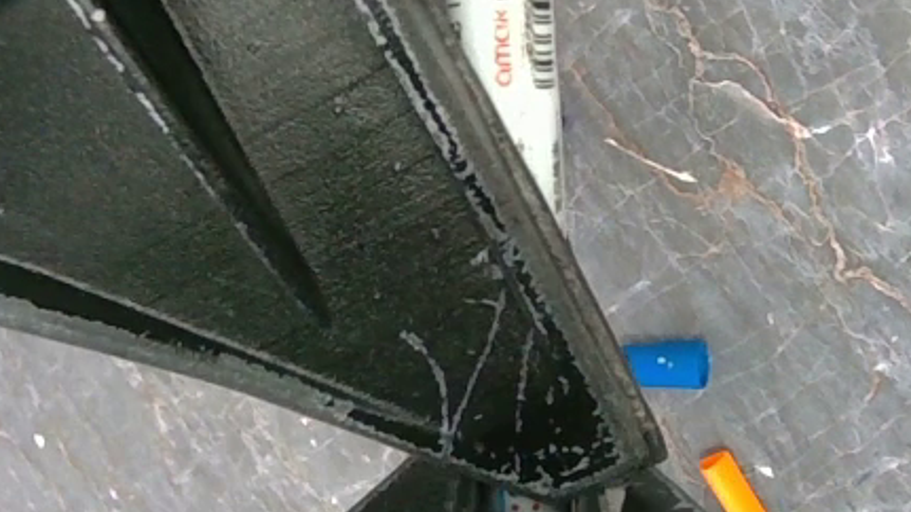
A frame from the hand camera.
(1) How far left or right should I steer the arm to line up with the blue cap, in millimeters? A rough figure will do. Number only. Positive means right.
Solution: +46
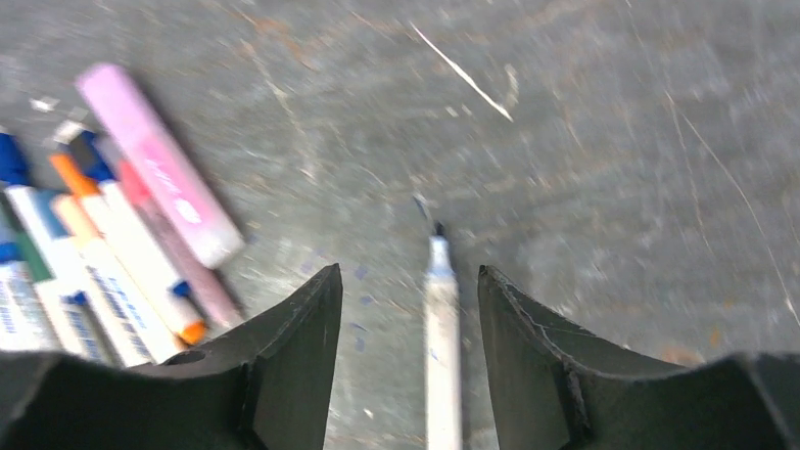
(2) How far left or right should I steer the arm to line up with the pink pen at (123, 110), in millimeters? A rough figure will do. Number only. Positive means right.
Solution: -144
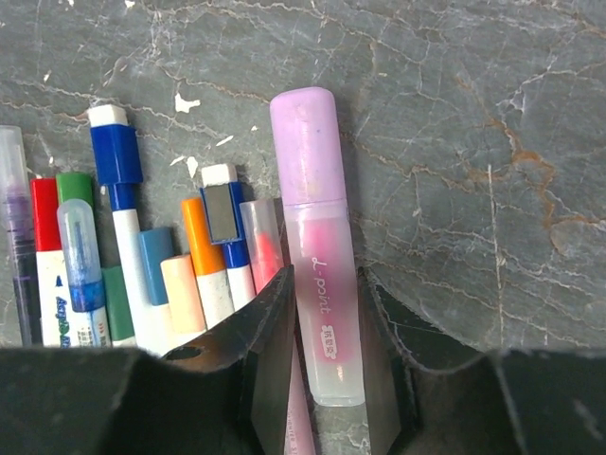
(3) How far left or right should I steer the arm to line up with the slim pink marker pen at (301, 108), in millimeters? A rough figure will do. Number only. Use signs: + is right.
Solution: -9
